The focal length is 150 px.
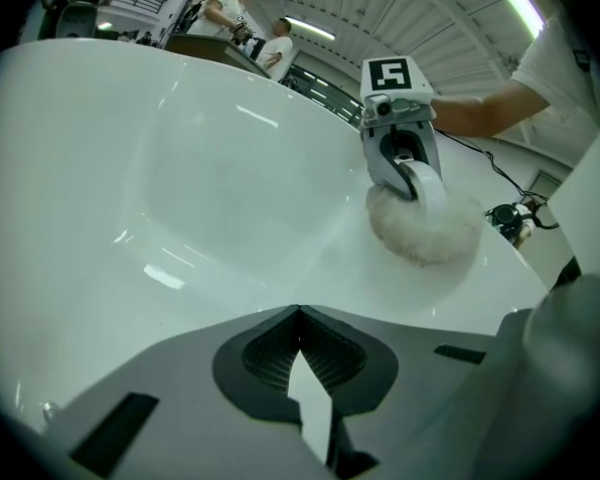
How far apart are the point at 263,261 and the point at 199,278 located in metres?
0.169

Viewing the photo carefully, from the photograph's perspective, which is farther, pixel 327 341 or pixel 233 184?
pixel 233 184

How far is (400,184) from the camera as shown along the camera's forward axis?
0.153 m

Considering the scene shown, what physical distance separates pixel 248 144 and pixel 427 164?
320 mm

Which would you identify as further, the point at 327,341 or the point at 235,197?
the point at 235,197

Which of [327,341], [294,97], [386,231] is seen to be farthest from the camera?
[294,97]

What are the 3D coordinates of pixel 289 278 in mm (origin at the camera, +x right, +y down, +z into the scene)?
(-29, 106, 413)

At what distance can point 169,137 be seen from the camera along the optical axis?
248 mm

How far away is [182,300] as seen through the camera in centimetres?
28.9

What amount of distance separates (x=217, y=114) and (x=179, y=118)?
0.336ft

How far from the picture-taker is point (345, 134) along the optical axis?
0.279m

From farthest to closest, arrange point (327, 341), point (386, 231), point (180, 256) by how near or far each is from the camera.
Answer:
point (180, 256), point (386, 231), point (327, 341)

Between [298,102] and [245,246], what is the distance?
1.159 feet

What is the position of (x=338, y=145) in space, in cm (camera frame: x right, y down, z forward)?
(8.4, -20.2, 28.9)

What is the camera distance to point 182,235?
0.344 m

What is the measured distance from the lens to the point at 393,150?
6.76 inches

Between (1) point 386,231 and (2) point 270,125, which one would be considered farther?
(2) point 270,125

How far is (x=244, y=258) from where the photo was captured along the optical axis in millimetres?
382

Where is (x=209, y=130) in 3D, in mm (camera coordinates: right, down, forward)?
(-197, -240, 258)

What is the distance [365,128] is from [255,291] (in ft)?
1.397

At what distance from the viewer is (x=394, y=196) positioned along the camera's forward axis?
164mm

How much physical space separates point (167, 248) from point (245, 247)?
21.3 centimetres

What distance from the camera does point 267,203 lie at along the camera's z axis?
13.19 inches
